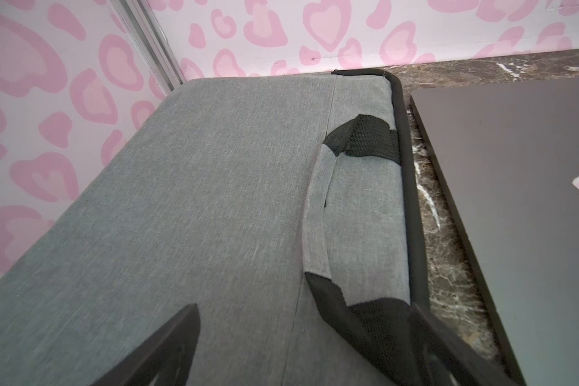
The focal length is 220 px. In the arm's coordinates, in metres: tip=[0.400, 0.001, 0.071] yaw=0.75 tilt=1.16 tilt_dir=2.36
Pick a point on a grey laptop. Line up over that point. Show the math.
Grey laptop: at (523, 141)
Where the gripper would land: (308, 328)
Error right in the image ~ 0.207 m
Error up in the image ~ 0.145 m
Image right, in the arm's axes = (cos(yaw), sin(yaw)) = (cos(0.75), sin(0.75)) = (0.732, 0.682)
Image up, in the arm's axes = (-sin(yaw), cos(yaw)) = (-0.682, 0.732)
Move = error right * image right + error up * image up = 0.207 * (0.732, 0.682) + 0.145 * (-0.682, 0.732) = (0.053, 0.247) m
New position = tip + move = (0.400, 0.001) + (0.053, 0.247) = (0.453, 0.248) m
Length of the move = sqrt(0.053**2 + 0.247**2) = 0.253 m
Lined up before the move (within 0.02 m)? 0.253 >= 0.02, so no
